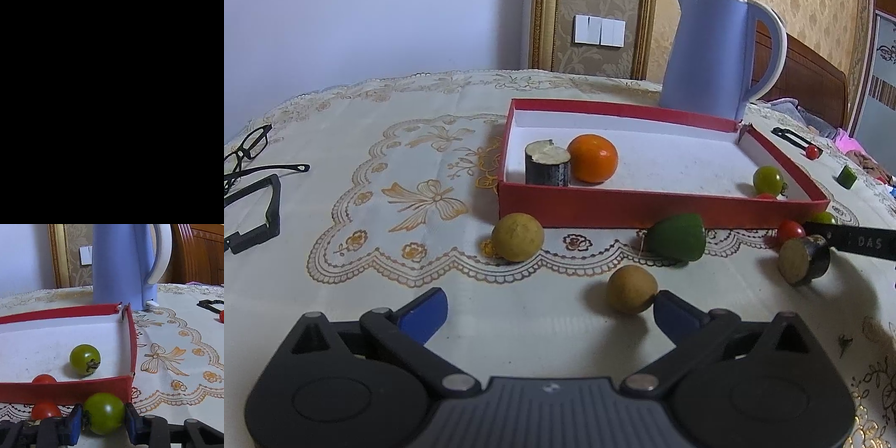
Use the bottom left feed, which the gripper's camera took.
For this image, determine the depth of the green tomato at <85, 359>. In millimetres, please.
202 mm.
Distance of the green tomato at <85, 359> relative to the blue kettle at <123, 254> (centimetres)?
24.4 cm.
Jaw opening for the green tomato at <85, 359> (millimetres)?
33 mm.
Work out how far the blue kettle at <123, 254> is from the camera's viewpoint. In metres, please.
0.327 m.
